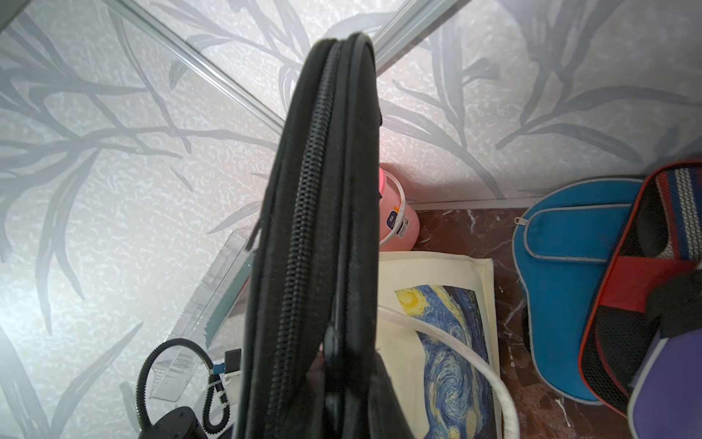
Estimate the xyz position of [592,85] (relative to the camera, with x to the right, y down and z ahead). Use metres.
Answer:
(0.288, -0.145, 0.284)

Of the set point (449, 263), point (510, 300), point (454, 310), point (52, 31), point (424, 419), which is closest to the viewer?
point (424, 419)

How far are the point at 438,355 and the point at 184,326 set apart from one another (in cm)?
61.4

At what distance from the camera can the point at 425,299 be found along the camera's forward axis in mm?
331

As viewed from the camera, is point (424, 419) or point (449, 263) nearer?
point (424, 419)

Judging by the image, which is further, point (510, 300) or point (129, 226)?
point (129, 226)

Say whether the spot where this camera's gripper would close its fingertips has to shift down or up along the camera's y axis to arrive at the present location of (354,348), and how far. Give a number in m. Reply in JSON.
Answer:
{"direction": "up", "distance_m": 0.018}

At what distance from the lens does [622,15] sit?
0.743ft

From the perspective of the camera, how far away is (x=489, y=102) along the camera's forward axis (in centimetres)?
36.3

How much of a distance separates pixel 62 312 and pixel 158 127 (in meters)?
0.418

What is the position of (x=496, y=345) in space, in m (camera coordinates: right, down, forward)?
(0.222, 0.169, 0.356)

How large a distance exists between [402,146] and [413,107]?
0.119 meters

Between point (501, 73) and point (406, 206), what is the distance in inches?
14.31

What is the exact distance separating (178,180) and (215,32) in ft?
1.051

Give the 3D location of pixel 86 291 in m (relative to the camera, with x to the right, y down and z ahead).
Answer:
(-0.555, 0.141, 0.531)

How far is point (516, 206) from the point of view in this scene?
19.70 inches

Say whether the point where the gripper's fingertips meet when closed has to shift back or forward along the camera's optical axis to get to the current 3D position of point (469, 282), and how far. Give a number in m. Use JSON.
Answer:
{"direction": "forward", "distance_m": 0.271}

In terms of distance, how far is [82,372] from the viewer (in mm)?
530

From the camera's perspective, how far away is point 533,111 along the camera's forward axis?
1.124 feet

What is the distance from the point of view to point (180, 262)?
0.613 m

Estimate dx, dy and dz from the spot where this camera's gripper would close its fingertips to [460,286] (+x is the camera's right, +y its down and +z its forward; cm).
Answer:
(16.8, 3.9, 26.0)

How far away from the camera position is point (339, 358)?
0.067 m

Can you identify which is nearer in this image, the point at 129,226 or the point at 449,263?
the point at 449,263

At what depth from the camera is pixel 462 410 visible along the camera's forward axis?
27.1 cm

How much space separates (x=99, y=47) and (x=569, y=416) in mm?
1015

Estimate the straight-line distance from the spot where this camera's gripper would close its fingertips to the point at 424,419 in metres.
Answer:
0.233

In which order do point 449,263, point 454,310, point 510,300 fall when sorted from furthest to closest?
point 510,300, point 449,263, point 454,310
